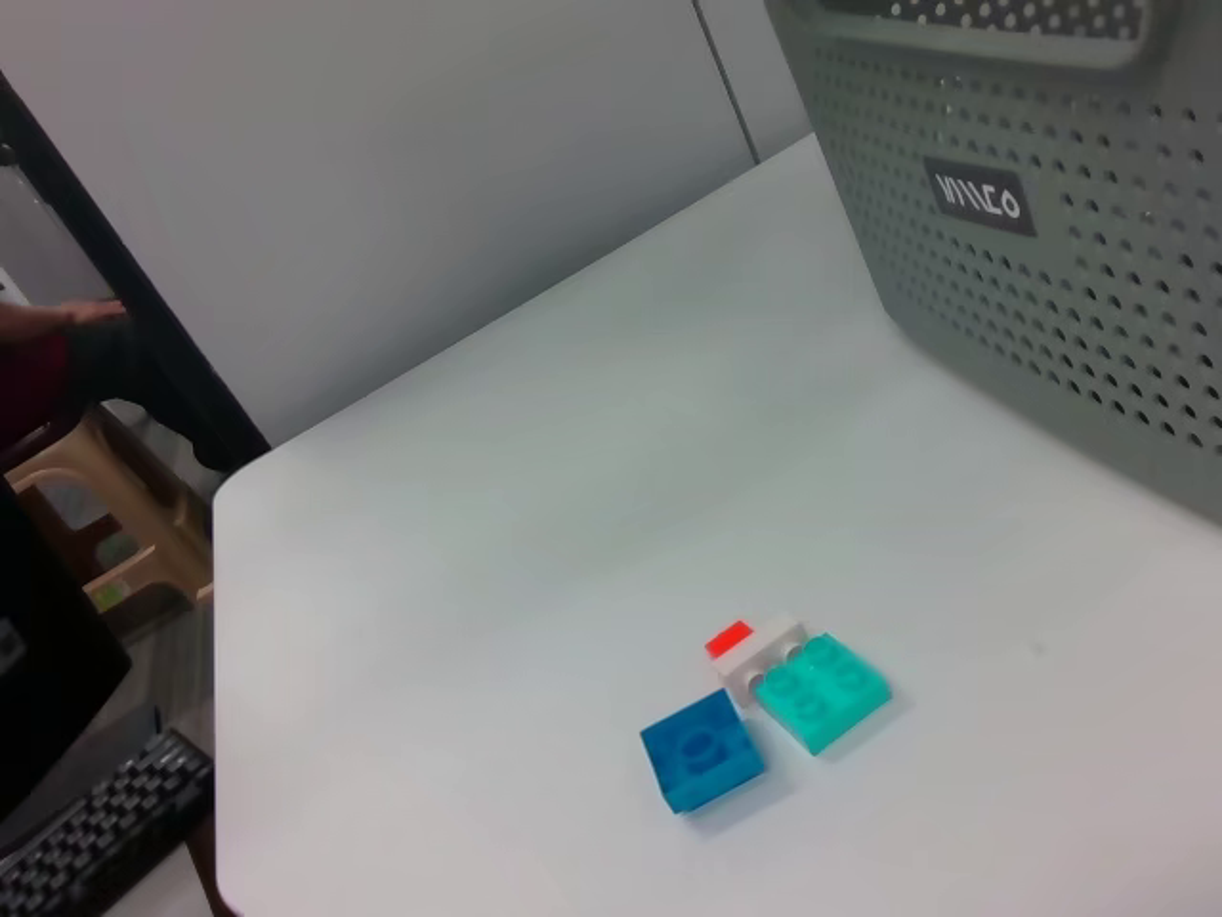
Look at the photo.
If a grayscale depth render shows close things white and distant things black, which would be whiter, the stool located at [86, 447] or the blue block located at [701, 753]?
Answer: The blue block.
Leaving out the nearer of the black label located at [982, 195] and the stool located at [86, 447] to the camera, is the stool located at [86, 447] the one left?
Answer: Yes.
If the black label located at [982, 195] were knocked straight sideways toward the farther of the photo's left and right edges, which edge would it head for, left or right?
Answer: Left.
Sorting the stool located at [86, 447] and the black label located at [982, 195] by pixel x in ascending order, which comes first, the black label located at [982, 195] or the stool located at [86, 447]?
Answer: The stool.
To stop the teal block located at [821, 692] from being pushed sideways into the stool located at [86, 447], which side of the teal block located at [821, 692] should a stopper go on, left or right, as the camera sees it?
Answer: Left.
